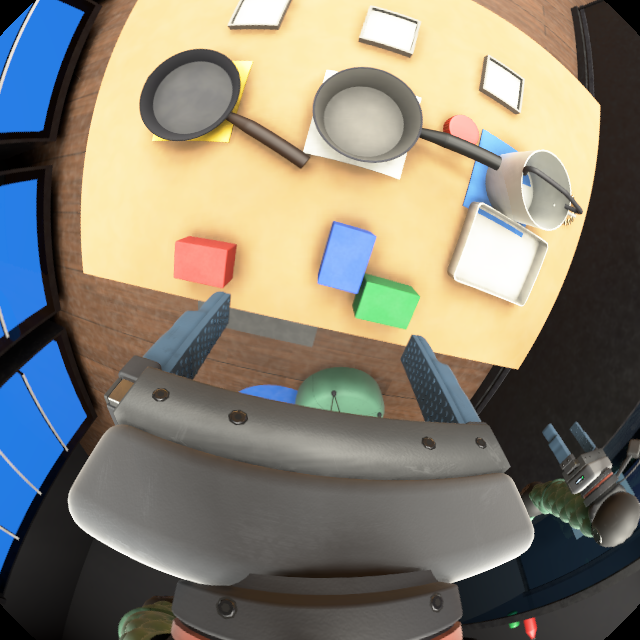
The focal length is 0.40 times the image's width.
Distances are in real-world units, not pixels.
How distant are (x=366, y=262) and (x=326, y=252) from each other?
55 millimetres

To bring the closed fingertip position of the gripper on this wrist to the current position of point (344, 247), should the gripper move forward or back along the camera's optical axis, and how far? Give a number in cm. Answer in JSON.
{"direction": "forward", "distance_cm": 17.1}

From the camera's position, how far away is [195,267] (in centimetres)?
33.6

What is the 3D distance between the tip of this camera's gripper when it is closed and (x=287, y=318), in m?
0.275

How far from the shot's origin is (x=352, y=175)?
31.9 cm

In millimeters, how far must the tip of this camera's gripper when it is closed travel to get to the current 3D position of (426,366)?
64

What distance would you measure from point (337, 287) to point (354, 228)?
0.274ft

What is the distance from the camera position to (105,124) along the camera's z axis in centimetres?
24.8

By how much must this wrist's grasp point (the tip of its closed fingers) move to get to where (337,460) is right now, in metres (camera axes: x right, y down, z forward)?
(0.003, 0.026, -0.101)

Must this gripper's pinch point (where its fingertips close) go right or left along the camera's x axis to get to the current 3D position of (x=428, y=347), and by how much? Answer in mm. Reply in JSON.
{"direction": "right", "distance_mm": 63}

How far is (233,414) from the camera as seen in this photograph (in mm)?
56

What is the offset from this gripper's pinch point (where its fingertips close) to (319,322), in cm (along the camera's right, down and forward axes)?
(-0.1, -0.1, 27.3)

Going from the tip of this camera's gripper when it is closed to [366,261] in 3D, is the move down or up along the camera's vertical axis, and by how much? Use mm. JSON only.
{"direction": "up", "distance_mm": 83}

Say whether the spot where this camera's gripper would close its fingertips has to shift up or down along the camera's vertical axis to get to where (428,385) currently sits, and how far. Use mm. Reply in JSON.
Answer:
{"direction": "down", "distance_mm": 28}

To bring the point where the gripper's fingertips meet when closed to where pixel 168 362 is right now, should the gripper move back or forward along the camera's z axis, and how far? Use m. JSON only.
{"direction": "back", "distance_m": 0.071}

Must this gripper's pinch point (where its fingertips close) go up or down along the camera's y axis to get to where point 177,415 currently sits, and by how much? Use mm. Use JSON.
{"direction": "down", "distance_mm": 17}

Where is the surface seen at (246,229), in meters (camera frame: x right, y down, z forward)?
(-0.109, -0.134, 0.356)

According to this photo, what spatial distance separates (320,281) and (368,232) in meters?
0.094

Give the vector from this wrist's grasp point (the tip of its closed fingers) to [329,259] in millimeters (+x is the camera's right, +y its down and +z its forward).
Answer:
(12, -84, 179)

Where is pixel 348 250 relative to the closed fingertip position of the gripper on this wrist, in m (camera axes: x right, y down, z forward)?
(0.036, -0.095, 0.173)
